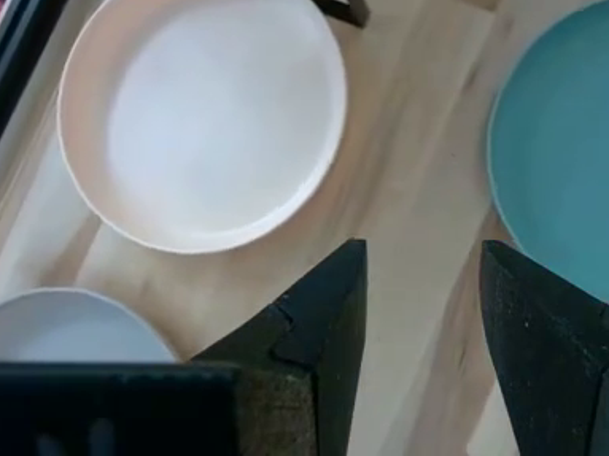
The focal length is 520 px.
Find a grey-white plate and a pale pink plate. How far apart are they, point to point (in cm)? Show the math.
Grey-white plate: pixel (59, 324), depth ≈ 32.9 cm
Pale pink plate: pixel (202, 102), depth ≈ 33.6 cm
Difference across the image ≈ 17.0 cm
Depth difference = 33.6 - 32.9 = 0.7 cm
Distance = sqrt(difference across the image^2 + depth difference^2) = sqrt(17.0^2 + 0.7^2) = 17.0 cm
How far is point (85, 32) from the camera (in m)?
0.328
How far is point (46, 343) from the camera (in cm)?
32.8
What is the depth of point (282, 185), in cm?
32.2
